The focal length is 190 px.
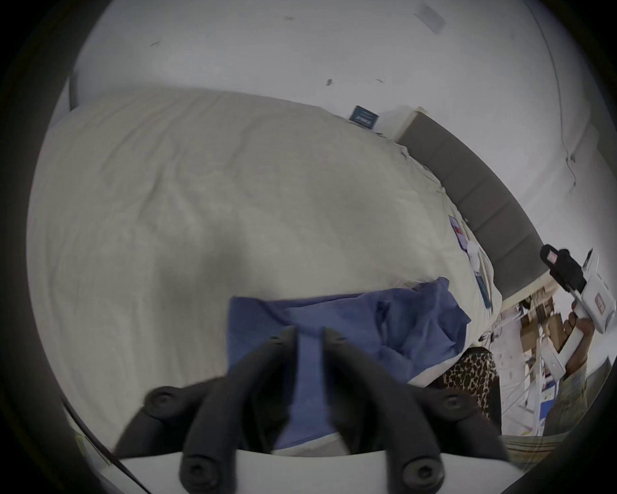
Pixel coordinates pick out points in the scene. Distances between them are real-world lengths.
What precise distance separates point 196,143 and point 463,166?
3.464 ft

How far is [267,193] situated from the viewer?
0.31 meters

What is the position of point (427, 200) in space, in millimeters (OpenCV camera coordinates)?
(464, -184, 623)

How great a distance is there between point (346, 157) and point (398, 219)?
253 mm

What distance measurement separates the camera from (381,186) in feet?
1.67

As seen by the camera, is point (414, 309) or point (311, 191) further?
point (311, 191)

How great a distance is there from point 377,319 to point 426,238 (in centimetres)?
34.7

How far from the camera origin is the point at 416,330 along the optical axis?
0.779 feet

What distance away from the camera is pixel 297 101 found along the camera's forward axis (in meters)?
0.83

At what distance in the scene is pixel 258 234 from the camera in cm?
25.6

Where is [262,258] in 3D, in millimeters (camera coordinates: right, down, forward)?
(-60, 16, 239)

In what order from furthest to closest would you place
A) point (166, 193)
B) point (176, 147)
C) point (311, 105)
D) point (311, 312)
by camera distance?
1. point (311, 105)
2. point (176, 147)
3. point (166, 193)
4. point (311, 312)

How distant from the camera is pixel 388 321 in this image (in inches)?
9.70

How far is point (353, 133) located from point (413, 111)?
645 millimetres

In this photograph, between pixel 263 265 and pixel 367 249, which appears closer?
pixel 263 265

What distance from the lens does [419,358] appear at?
0.726 ft

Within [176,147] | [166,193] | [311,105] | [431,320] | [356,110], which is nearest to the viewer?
[166,193]

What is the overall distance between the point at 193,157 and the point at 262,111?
39.0 centimetres

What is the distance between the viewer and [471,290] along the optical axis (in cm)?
44.1

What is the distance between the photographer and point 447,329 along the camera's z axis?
0.27 metres

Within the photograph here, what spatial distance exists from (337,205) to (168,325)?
34.0 cm

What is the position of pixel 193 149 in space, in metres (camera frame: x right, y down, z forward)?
(-0.229, -0.192, 0.294)

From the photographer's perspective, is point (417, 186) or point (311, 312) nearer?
point (311, 312)
